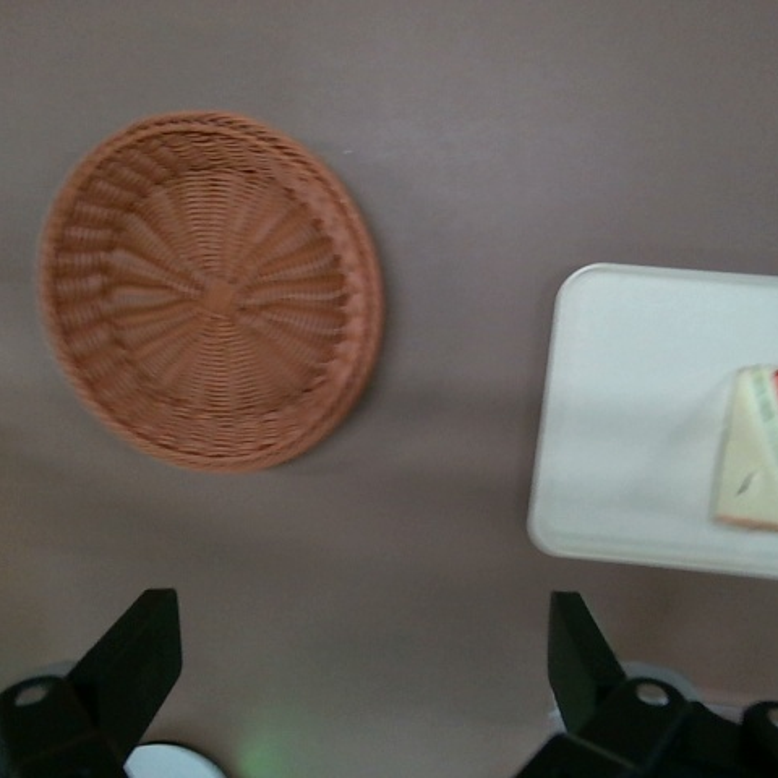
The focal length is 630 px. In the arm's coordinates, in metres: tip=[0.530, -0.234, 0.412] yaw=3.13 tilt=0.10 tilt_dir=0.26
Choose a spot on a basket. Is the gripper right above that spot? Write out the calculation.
Basket: at (211, 287)
Spot straight below the gripper: (443, 368)
Offset right in the image ≈ -0.204 m
Offset up in the image ≈ 0.074 m
Image right, in the arm's axes = (cos(yaw), sin(yaw)) = (cos(3.13), sin(3.13)) = (-1.000, 0.012)
Image up, in the arm's axes = (-sin(yaw), cos(yaw)) = (-0.012, -1.000)
Move = offset right · image right + offset up · image up = -0.204 · (-1.000, 0.012) + 0.074 · (-0.012, -1.000) = (0.203, -0.076) m
Goal = tip + move = (0.530, -0.234) + (0.203, -0.076) = (0.733, -0.310) m
Length of the move = √(0.203² + (-0.076)²) = 0.217 m
Lined up (within 0.02 m)? 0.217 ≥ 0.02, so no
